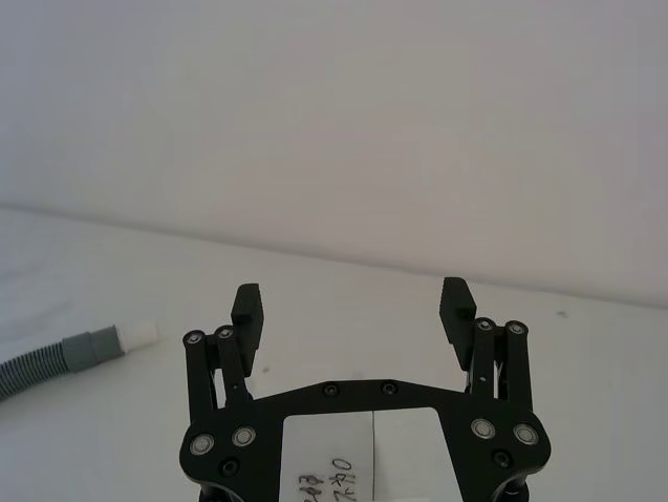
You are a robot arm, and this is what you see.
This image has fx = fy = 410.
For this image, determine the depth of pixel x=620, y=211. Use cm. Reply in plain English.
Answer:
Looks like 42.3cm.
How far from the camera would you say the grey cuff at x=91, y=347 is? Use cm. Reply in plain English.
Answer:
35.4cm, roughly.
Tell me the distance from the camera to pixel x=380, y=129. Use cm. Reply in plain English.
Answer:
Somewhere near 43.1cm.
How far off is pixel x=110, y=212 from whoever took this picture? Use cm. Reply in plain English.
Answer:
57.6cm.
How far does pixel x=555, y=92 lie from the point of view of this shot? Use cm. Reply in plain English.
Answer:
Roughly 37.7cm from the viewpoint.
The grey cuff at x=91, y=347 and pixel x=589, y=456: distance? Use cm. Reply in plain English.
Answer:
approx 41.5cm
Would you say pixel x=272, y=157 is behind pixel x=589, y=456, depth-wise, from the camera's view?
Answer:
yes
